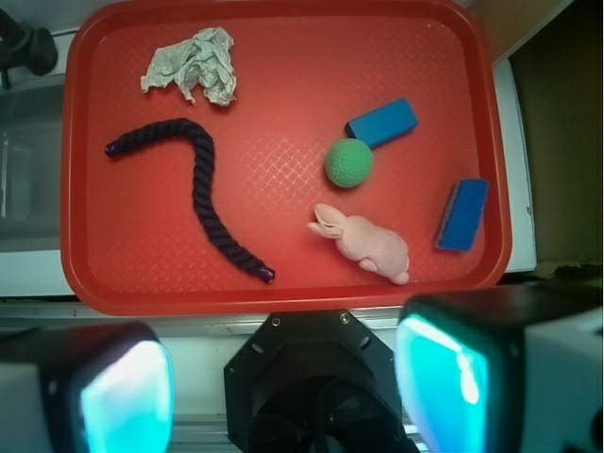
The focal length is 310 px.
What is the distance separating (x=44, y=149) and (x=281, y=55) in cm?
24.7

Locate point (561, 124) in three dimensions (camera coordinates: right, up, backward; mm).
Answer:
(250, 97, -259)

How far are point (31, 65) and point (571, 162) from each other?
0.518 m

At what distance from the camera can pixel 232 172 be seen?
0.284 metres

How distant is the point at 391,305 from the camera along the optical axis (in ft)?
0.899

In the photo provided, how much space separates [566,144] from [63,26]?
1.638ft

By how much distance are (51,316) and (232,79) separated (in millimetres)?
276

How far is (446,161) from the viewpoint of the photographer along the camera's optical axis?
28.8 centimetres

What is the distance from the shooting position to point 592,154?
0.229 m

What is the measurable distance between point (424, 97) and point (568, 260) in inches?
7.93

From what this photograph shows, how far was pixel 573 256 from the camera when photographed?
25.7 cm

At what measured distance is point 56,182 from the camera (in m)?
0.284

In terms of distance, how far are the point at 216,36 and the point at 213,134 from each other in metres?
0.086

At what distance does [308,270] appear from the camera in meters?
0.281

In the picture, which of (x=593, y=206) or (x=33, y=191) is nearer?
(x=593, y=206)

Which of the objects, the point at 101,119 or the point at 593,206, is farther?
the point at 101,119

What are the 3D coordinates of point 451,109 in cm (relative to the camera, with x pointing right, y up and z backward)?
(15.9, 11.8, -29.1)

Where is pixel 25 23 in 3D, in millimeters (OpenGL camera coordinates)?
(-265, 210, -273)

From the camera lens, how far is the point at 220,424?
27.3 cm

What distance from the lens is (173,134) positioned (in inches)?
10.94
